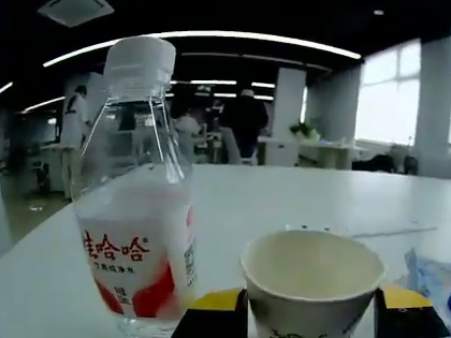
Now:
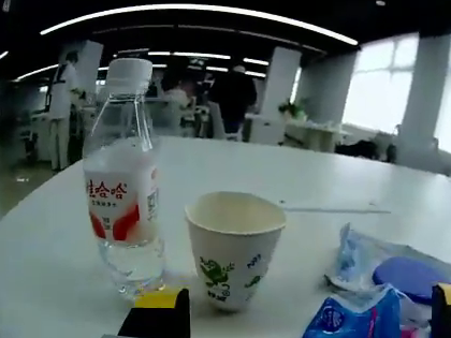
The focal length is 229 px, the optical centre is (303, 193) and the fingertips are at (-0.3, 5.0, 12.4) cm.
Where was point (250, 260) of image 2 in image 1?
[347, 325]
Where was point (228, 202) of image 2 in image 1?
[291, 245]
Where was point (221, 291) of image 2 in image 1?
out of view
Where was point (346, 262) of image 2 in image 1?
[423, 293]
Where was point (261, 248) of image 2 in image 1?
[359, 309]
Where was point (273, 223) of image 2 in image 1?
[368, 275]
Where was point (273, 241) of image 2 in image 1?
[370, 296]
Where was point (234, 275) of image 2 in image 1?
out of view
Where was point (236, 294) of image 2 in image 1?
out of view
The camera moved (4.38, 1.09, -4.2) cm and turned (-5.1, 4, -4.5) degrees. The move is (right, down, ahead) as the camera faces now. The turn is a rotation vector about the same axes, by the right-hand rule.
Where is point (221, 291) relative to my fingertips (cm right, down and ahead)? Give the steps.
Match in image 1: out of view, so can't triangulate
Estimated depth ≈ 14.7 cm
Right of the camera ≈ -5.9 cm
Down from the camera ≈ 7.1 cm
From the fingertips = (right, down, depth) − fingertips = (-5.9, 7.1, 14.7) − (-0.3, 5.0, 12.4) = (-5.6, 2.1, 2.3) cm
Would closing now pinch that exact spot? no
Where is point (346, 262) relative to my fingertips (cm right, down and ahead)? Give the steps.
Match in image 1: (423, 293)
Lens distortion: too large to triangulate
Estimated depth ≈ 23.4 cm
Right of the camera ≈ 4.5 cm
Down from the camera ≈ 7.3 cm
From the fingertips = (right, down, depth) − fingertips = (4.5, 7.3, 23.4) − (-0.3, 5.0, 12.4) = (4.8, 2.3, 11.0) cm
Would closing now pinch that exact spot? no
